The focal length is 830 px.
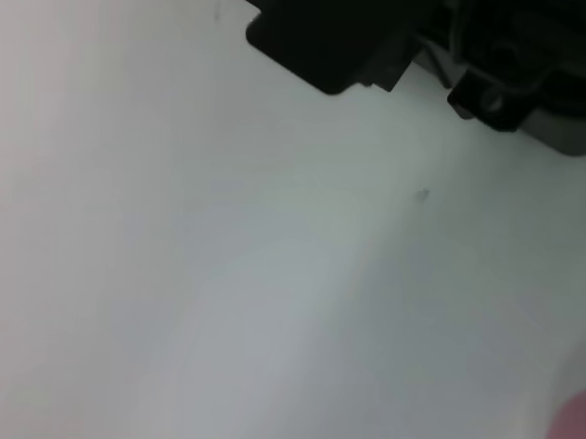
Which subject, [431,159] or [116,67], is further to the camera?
[116,67]

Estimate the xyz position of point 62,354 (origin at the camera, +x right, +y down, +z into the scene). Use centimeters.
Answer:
(-9.9, 5.8, 35.7)

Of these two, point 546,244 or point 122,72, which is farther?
point 122,72

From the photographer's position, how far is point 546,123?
25.7cm

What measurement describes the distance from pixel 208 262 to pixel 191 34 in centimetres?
9.9

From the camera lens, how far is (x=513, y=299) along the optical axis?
30.2 cm

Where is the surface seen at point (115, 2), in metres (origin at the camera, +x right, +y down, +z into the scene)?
(-0.079, -0.097, 0.366)

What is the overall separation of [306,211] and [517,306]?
0.09 metres

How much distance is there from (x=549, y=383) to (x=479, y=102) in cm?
12.9

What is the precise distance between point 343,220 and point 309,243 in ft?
0.05

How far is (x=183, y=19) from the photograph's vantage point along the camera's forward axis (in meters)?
0.35

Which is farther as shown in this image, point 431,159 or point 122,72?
point 122,72

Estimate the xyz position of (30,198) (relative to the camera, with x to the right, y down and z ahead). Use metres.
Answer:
(-0.118, -0.010, 0.369)

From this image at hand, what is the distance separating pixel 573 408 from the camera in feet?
0.95

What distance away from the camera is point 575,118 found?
0.21m

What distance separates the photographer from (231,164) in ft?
1.10

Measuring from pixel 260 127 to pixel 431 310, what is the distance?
0.324ft

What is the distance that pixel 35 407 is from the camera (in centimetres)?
36.0

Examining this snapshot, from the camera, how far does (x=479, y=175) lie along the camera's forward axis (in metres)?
0.31

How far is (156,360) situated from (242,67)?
126 mm

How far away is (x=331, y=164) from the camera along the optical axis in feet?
1.06
